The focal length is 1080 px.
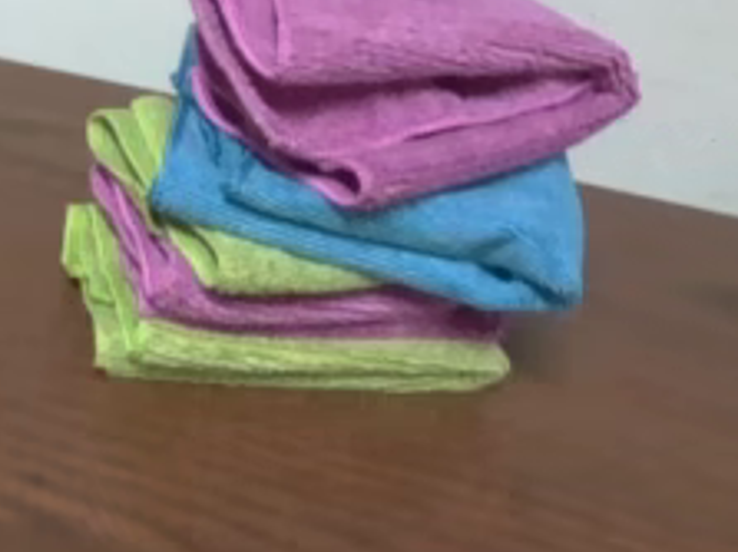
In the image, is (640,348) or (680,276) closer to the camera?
(640,348)

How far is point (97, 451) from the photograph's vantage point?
0.355 metres

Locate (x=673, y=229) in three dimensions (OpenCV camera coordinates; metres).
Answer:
(0.159, -0.025, 0.606)

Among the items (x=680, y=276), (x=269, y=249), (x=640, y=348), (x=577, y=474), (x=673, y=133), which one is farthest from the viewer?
(x=673, y=133)

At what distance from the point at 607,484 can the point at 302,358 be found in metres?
0.119

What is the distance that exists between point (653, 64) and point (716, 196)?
0.090 meters

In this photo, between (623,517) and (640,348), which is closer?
(623,517)

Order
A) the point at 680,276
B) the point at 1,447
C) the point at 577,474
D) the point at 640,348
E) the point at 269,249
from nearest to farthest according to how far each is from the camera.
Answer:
the point at 1,447 < the point at 269,249 < the point at 577,474 < the point at 640,348 < the point at 680,276

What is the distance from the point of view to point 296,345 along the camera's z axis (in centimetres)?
39.8

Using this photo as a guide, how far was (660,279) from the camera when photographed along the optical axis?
553mm

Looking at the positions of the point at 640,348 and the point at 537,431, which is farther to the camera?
the point at 640,348

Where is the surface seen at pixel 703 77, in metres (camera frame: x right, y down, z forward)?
(0.183, -0.111, 0.636)

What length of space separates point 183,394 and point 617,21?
1.183 feet

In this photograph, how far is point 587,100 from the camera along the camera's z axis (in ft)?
1.353

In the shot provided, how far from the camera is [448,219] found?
37.6 centimetres

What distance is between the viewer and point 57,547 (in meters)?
0.316

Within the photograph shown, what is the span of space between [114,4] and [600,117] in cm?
34.0

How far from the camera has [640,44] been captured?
24.81 inches

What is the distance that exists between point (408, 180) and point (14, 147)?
25.5 centimetres

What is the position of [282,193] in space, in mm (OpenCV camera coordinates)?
(-30, -28, 365)

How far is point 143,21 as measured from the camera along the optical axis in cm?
63.7

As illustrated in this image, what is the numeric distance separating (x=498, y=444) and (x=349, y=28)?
0.535 ft

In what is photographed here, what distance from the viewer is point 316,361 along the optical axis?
40.0 cm
